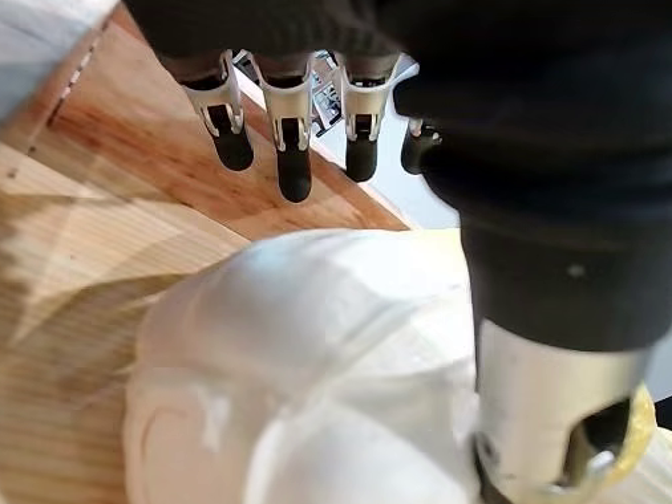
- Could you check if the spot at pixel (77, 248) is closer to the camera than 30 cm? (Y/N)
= Y
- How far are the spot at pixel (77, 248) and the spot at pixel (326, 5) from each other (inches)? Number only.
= 4.8
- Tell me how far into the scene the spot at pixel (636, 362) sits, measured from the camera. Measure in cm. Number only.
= 6.2
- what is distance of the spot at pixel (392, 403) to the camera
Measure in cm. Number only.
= 9.5
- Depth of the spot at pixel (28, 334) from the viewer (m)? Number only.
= 0.113
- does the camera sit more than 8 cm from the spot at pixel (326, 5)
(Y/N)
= N
